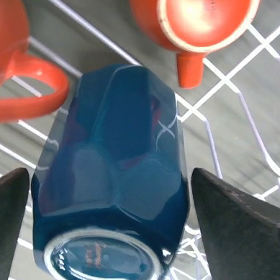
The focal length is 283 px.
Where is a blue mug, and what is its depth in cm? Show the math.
Position in the image: (110, 155)
Opposite edges: (31, 181), (185, 177)
Span in pixels = √((185 − 31)² + (181 − 177)²) = 154 px
Physical span ≈ 6.8 cm
Depth = focal length × physical span / span in pixels = 283 × 6.8 / 154 = 12.5 cm
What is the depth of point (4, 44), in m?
0.139
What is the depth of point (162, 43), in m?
0.133
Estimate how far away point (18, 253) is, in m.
0.334
